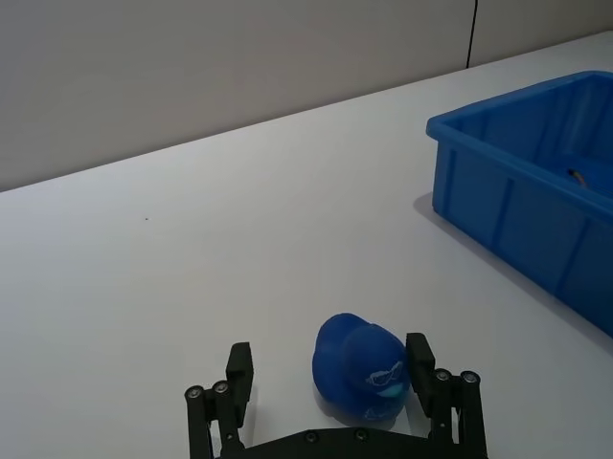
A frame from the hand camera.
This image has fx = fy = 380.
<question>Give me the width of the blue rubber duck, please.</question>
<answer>Around 4.4 centimeters.</answer>
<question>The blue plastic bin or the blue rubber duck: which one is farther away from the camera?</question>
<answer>The blue plastic bin.</answer>
